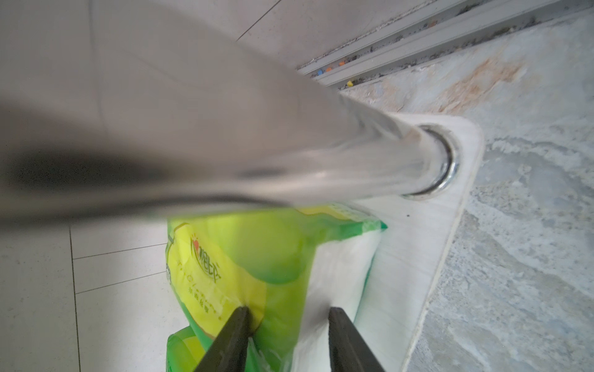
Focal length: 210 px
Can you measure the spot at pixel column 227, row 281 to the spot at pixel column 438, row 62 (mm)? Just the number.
187
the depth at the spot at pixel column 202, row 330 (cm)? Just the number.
12.0
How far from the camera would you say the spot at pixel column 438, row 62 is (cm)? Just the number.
14.3
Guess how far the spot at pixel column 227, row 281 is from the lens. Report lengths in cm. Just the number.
10.0
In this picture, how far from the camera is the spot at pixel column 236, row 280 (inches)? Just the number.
3.7
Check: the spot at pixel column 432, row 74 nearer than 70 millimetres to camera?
no
